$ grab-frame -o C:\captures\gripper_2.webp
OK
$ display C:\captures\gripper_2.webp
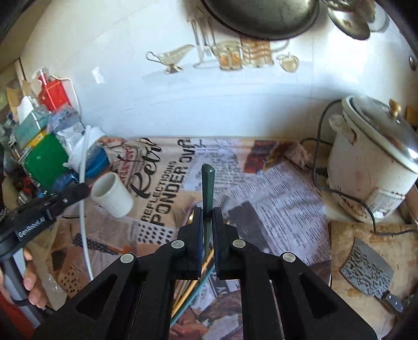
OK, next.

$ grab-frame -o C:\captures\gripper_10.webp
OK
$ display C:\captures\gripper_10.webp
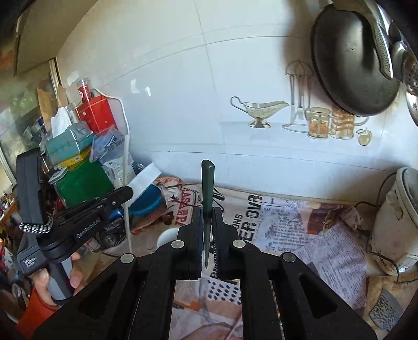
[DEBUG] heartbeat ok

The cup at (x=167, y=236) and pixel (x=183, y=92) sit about 37 cm from each other.
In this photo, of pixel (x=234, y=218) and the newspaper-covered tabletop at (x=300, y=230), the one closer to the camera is the newspaper-covered tabletop at (x=300, y=230).
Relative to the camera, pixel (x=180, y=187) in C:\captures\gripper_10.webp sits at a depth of 55 cm.
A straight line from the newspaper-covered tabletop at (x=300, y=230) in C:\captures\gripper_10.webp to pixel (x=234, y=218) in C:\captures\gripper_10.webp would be 21 cm long.
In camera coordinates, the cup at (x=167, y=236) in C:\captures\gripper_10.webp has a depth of 37 cm.
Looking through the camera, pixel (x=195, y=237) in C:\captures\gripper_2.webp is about 8 cm away.
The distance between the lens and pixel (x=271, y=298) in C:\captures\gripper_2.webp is 4 cm.
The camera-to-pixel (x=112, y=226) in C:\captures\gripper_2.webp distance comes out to 37 cm.
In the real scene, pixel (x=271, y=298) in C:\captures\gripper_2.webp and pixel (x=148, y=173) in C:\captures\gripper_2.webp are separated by 49 cm, point to point.
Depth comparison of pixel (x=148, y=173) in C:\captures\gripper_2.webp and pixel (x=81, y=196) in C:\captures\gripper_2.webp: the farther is pixel (x=148, y=173) in C:\captures\gripper_2.webp.
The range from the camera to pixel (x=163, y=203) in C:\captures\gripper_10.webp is 54 cm.
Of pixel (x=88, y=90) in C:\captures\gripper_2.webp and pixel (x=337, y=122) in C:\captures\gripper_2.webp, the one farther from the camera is pixel (x=88, y=90) in C:\captures\gripper_2.webp.
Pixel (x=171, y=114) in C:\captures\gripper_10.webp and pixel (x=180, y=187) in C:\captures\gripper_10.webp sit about 25 cm from each other.
